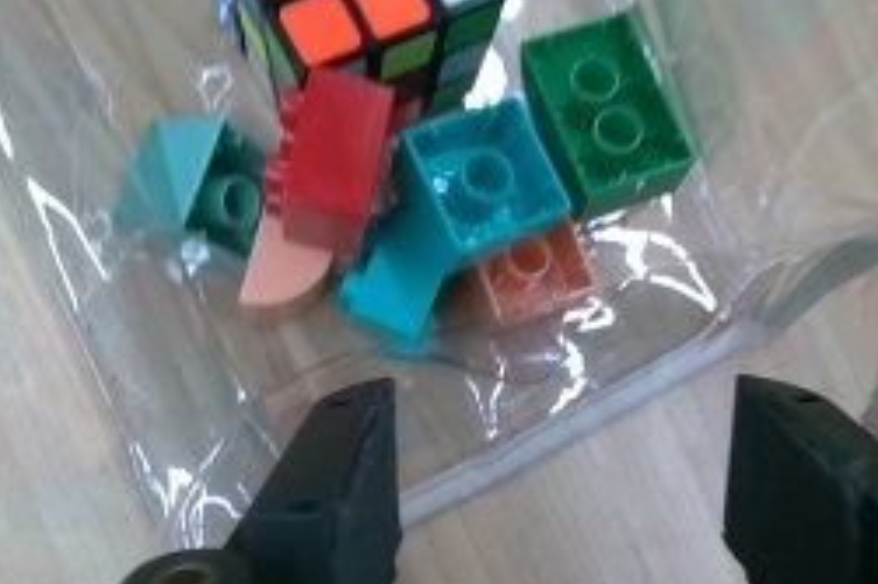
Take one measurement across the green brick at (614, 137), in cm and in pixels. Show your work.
Real size ≈ 4.9 cm
Edges: (573, 30), (639, 200)
Size in the image = √((639 - 573)² + (200 - 30)²) = 182 px
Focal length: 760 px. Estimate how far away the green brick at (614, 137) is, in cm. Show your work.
Distance from the camera = focal length · real size / size in the image = 760 · 4.9 / 182 = 20.5 cm
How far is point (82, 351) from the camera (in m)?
0.205
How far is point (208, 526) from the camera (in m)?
0.209
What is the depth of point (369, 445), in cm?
9.0
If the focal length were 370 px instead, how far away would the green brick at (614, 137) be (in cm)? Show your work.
Distance from the camera = focal length · real size / size in the image = 370 · 4.9 / 182 = 10.0 cm
